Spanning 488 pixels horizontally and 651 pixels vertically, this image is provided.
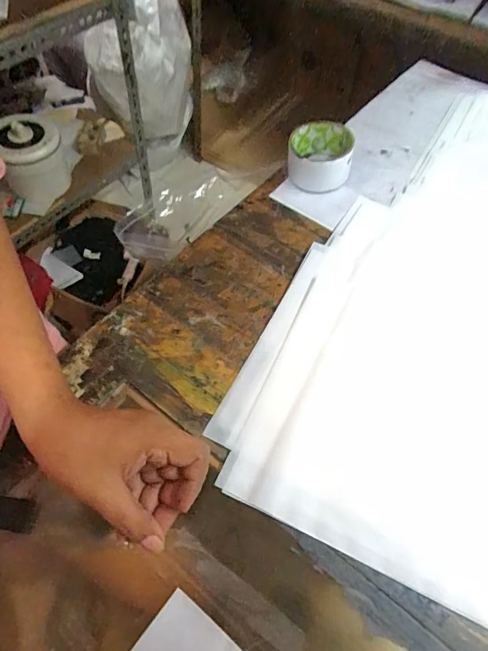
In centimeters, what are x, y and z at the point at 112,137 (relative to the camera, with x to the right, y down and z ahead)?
(-39.4, -56.1, 121.4)

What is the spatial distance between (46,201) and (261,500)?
98.2 centimetres

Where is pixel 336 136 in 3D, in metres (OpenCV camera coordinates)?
(0.123, -0.251, 0.545)

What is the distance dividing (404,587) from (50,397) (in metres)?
0.311

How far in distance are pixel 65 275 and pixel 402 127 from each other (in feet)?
3.648

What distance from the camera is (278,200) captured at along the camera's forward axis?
1.740ft

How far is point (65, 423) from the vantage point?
0.283m

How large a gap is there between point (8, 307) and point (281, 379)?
248mm

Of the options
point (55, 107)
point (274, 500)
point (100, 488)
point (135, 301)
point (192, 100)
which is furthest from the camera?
point (192, 100)

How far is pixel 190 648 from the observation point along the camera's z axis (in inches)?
10.95

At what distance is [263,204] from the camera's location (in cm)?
52.5

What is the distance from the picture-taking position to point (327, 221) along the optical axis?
0.510 meters

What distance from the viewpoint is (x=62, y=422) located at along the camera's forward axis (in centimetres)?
28.3

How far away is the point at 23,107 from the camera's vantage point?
1.258 meters

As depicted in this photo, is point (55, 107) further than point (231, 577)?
Yes

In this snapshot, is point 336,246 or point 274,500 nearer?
point 274,500

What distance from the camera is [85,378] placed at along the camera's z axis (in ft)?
1.262

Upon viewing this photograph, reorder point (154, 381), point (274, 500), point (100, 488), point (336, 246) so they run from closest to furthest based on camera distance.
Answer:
point (100, 488) → point (274, 500) → point (154, 381) → point (336, 246)

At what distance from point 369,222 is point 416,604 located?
40.8cm

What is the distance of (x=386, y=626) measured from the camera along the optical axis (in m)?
0.293

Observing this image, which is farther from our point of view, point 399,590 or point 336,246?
point 336,246

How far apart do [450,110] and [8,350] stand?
0.703 m

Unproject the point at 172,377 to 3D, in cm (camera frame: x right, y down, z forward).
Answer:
(-7.0, 5.1, 39.0)
